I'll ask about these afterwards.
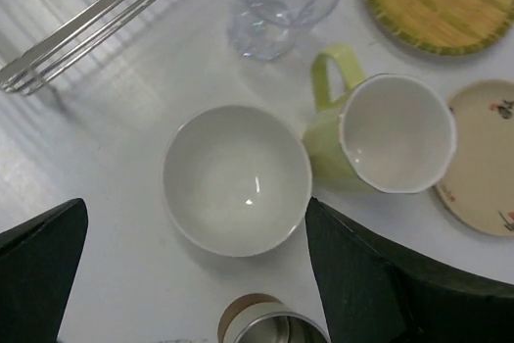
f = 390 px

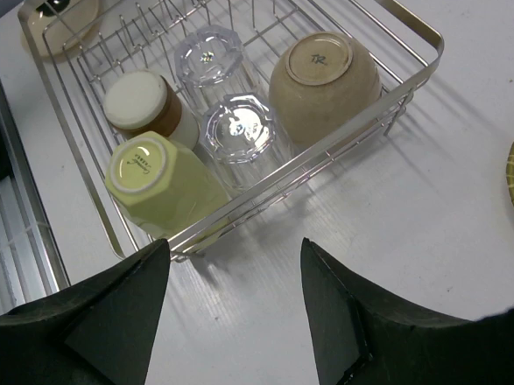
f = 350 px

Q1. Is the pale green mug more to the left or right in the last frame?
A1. left

